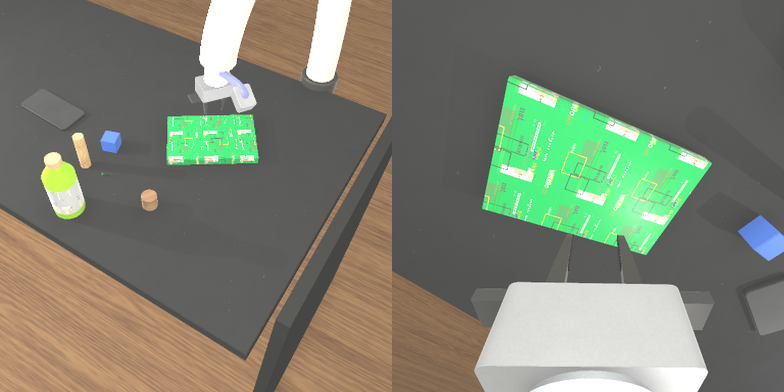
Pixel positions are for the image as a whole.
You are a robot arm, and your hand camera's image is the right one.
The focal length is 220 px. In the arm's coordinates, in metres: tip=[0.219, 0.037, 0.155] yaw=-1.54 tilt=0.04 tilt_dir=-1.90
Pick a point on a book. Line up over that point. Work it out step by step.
Book: at (585, 170)
Spot straight below the gripper: (593, 181)
Offset right in the image ≈ -0.008 m
Offset up in the image ≈ 0.012 m
Image right, in the arm's axes = (cos(yaw), sin(yaw)) = (cos(-1.54), sin(-1.54)) = (0.031, -1.000)
Image up, in the arm's axes = (-sin(yaw), cos(yaw)) = (1.000, 0.031)
Move = offset right · image right + offset up · image up = -0.008 · (0.031, -1.000) + 0.012 · (1.000, 0.031) = (0.012, 0.008) m
Goal = tip + move = (0.219, 0.037) + (0.012, 0.008) = (0.231, 0.045) m
Length of the move = √(0.012² + 0.008²) = 0.014 m
Lined up to begin with (within 0.02 m)? 0.014 < 0.02, so yes
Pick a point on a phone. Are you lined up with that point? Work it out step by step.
Phone: at (773, 304)
Spot straight below the gripper: (593, 181)
Offset right in the image ≈ 0.295 m
Offset up in the image ≈ -0.233 m
Image right, in the arm's axes = (cos(yaw), sin(yaw)) = (cos(-1.54), sin(-1.54)) = (0.031, -1.000)
Image up, in the arm's axes = (-sin(yaw), cos(yaw)) = (1.000, 0.031)
Move = offset right · image right + offset up · image up = 0.295 · (0.031, -1.000) + (-0.233) · (1.000, 0.031) = (-0.224, -0.302) m
Goal = tip + move = (0.219, 0.037) + (-0.224, -0.302) = (-0.005, -0.265) m
Length of the move = √((-0.224)² + (-0.302)²) = 0.376 m
Lined up (within 0.02 m)? 0.376 ≥ 0.02, so no
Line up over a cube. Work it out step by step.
Cube: at (764, 238)
Spot straight below the gripper: (593, 181)
Offset right in the image ≈ 0.198 m
Offset up in the image ≈ -0.068 m
Image right, in the arm's axes = (cos(yaw), sin(yaw)) = (cos(-1.54), sin(-1.54)) = (0.031, -1.000)
Image up, in the arm's axes = (-sin(yaw), cos(yaw)) = (1.000, 0.031)
Move = offset right · image right + offset up · image up = 0.198 · (0.031, -1.000) + (-0.068) · (1.000, 0.031) = (-0.062, -0.200) m
Goal = tip + move = (0.219, 0.037) + (-0.062, -0.200) = (0.157, -0.163) m
Length of the move = √((-0.062)² + (-0.200)²) = 0.209 m
Lined up to begin with (within 0.02 m)? 0.209 ≥ 0.02, so no
